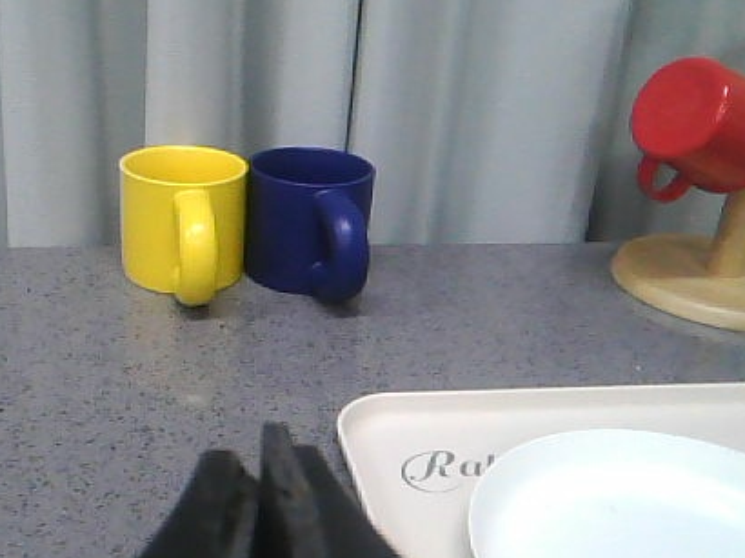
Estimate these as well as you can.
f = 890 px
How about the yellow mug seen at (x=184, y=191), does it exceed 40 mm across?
Yes.

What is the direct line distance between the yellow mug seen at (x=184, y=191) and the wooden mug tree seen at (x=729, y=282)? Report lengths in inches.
Just about 15.3 in.

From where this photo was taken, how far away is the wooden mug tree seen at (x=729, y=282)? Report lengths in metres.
It's about 0.634 m away.

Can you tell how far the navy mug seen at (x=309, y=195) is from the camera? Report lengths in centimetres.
Somewhere near 57.9 cm.

